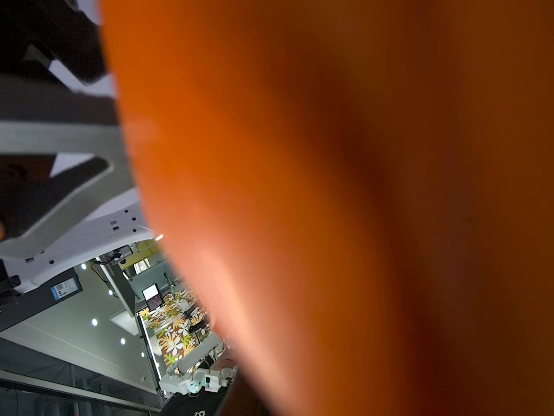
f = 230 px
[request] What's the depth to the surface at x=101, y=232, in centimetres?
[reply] I'd estimate 36.2 centimetres.
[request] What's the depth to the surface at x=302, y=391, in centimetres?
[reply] I'd estimate 5.1 centimetres.
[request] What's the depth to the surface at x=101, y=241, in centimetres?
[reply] I'd estimate 36.1 centimetres.
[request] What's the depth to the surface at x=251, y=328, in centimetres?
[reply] I'd estimate 4.6 centimetres.
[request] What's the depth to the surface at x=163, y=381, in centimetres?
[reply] I'd estimate 79.6 centimetres.
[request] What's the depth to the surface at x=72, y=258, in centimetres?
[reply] I'd estimate 34.1 centimetres.
